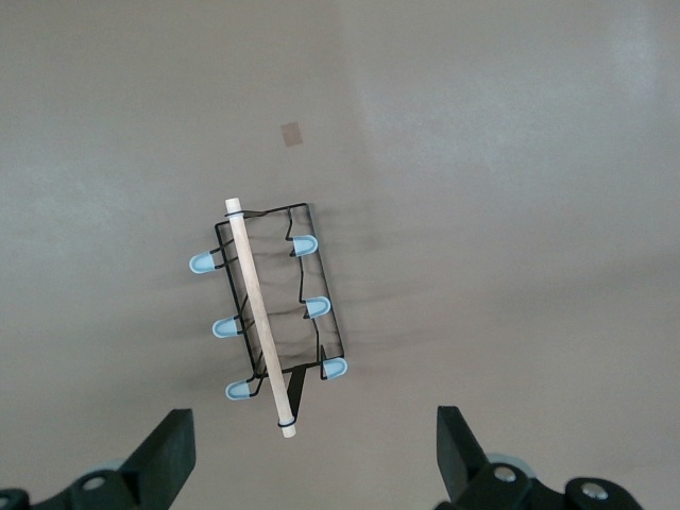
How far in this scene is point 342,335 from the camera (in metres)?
0.59

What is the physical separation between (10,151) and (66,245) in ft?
0.47

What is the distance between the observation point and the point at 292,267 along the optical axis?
57.7 centimetres

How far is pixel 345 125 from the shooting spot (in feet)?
1.83

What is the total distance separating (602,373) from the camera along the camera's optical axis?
61.0 cm

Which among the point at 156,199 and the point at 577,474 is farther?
the point at 577,474

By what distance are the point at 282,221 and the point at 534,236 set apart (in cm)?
35.8

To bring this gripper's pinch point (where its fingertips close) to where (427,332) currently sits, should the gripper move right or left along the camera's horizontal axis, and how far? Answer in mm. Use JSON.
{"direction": "right", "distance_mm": 132}

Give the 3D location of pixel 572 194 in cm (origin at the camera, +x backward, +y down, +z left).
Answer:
(-57.8, -9.1, -32.3)

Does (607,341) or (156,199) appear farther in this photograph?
(607,341)

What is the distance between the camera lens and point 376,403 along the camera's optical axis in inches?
23.76

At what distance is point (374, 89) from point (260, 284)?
0.31 meters

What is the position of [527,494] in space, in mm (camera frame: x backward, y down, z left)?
(-98, 56, -44)

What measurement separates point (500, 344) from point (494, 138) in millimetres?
294

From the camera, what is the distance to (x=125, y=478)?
0.11m

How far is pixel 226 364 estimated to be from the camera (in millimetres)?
590

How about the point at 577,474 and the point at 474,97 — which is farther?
the point at 577,474

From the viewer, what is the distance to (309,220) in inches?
22.47

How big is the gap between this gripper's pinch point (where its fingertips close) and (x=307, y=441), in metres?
0.49

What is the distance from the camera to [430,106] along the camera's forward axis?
559 millimetres

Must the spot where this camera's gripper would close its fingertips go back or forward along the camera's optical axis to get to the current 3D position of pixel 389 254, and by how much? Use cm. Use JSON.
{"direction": "forward", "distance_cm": 41.5}

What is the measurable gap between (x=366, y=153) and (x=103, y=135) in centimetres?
35.4

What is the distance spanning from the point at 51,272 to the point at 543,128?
712 mm

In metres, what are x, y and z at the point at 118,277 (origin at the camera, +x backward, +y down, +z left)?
(-0.571, 0.025, 0.314)

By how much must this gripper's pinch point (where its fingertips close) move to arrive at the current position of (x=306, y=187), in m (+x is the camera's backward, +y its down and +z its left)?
(-0.401, -0.161, 0.040)
